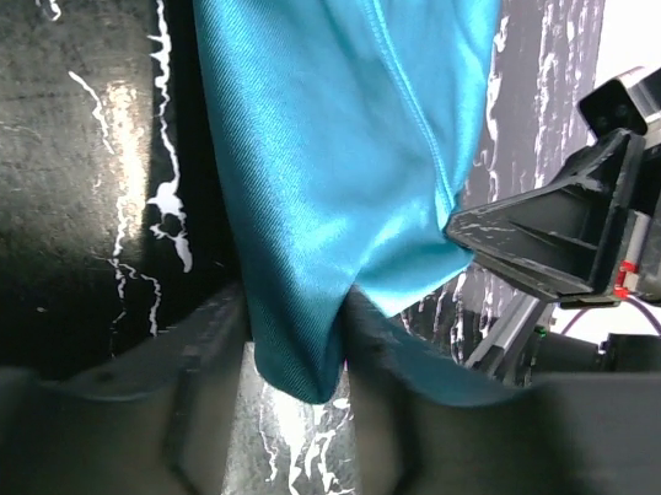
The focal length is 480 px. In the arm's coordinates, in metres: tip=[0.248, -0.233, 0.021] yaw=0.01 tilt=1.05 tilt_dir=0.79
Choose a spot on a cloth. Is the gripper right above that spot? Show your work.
Cloth: pixel (347, 43)
Going straight down, the gripper lands at: (291, 295)
Offset right in the image ≈ 0.039 m
Offset up in the image ≈ 0.080 m
Image right, in the arm's axes = (cos(yaw), sin(yaw)) = (cos(0.01), sin(0.01)) = (1.000, 0.010)
Image up, in the arm's axes = (-sin(yaw), cos(yaw)) = (-0.010, 1.000)
Move = offset right · image right + offset up · image up = 0.039 · (1.000, 0.010) + 0.080 · (-0.010, 1.000) = (0.038, 0.080) m
Target = tip + move = (0.248, -0.233) + (0.038, 0.080) = (0.286, -0.153) m
Length of the move = √(0.038² + 0.080²) = 0.089 m
Lined up (within 0.02 m)? 0.089 ≥ 0.02, so no
